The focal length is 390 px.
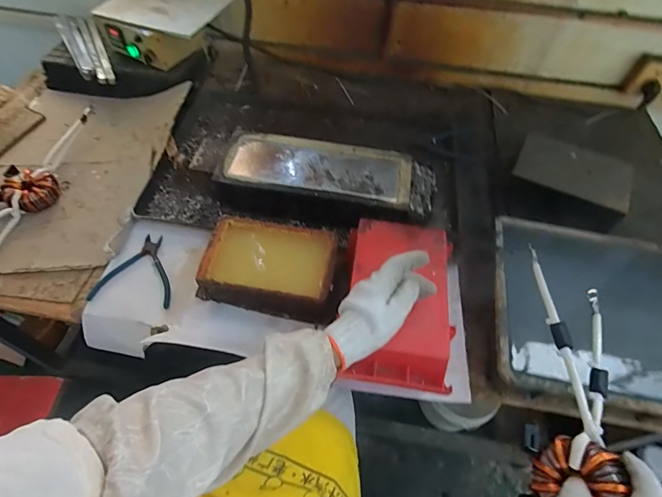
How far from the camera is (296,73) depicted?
105.4 centimetres

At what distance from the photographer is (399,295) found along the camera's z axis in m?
0.464

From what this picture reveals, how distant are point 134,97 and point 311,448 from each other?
91.6 centimetres

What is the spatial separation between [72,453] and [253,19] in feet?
3.511

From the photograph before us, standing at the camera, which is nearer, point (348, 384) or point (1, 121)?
point (348, 384)

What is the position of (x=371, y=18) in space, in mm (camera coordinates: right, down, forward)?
(101, -579, 986)

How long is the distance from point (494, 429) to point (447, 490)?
0.248m

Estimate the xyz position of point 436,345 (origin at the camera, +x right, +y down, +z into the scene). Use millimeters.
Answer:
(133, 122, 493)

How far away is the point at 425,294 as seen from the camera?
0.491 m

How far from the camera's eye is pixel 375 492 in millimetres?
1237

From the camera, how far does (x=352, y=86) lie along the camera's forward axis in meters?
1.045

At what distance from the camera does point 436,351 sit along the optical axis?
490 mm

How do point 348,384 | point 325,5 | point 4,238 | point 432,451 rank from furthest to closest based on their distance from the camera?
point 432,451 > point 325,5 > point 4,238 > point 348,384

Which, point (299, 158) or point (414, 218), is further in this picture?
point (299, 158)

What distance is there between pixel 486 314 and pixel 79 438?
1.948 ft

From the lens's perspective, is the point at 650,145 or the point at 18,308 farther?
the point at 650,145

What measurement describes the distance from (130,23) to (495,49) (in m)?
0.874

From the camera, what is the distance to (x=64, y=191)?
0.808 metres

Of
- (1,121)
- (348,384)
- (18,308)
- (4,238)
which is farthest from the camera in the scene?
(1,121)

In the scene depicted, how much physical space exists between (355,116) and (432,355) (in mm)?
664

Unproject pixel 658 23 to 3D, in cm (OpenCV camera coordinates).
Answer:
(74.8, -51.3, 89.4)

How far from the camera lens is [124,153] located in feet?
2.816

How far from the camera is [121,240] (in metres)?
0.705
